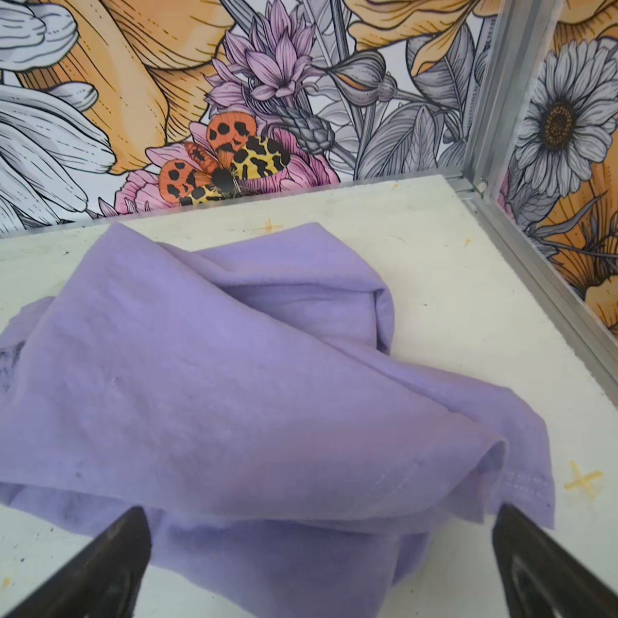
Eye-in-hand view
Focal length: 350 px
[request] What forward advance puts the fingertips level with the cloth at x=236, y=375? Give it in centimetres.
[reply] 7.6 cm.
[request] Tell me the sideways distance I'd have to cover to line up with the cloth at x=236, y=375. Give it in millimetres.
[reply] Left 38 mm.
